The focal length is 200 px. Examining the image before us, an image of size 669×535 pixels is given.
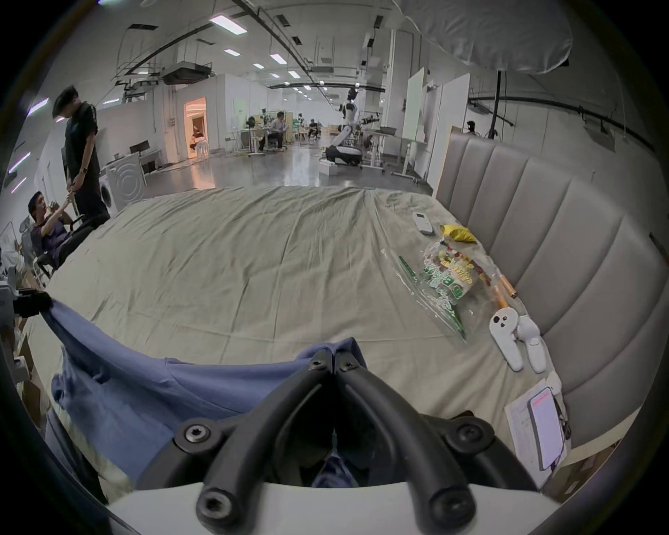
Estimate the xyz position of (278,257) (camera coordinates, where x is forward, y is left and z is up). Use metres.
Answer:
(0.445, 0.130, 0.023)

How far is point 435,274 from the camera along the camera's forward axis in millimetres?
384

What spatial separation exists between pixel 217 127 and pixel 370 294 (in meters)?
7.476

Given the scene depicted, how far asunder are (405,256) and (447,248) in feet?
0.353

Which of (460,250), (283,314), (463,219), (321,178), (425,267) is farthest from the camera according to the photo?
(321,178)

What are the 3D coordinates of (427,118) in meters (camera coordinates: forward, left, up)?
(2.601, -1.648, 2.648)

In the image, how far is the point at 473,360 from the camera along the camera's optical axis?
263 millimetres

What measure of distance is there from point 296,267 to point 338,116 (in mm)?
6999

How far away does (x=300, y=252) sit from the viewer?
18.30 inches

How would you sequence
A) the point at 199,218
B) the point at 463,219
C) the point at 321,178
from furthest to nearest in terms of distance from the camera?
the point at 321,178 → the point at 463,219 → the point at 199,218

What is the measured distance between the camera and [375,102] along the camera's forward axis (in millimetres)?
4992

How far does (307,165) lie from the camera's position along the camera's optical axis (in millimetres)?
3464

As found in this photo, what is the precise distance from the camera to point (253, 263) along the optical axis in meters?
0.422

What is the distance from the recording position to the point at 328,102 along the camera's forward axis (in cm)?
508.4

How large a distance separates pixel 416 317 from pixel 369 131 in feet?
13.045

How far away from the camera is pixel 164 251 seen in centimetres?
43.6

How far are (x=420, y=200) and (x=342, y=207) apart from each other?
1.306 feet

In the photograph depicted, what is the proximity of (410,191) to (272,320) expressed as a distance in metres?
2.843

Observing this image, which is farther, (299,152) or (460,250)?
(299,152)

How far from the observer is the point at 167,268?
0.384 m

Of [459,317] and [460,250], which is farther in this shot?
[460,250]

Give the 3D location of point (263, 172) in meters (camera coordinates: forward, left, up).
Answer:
(3.110, 1.257, 1.688)

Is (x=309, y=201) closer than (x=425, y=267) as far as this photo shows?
No
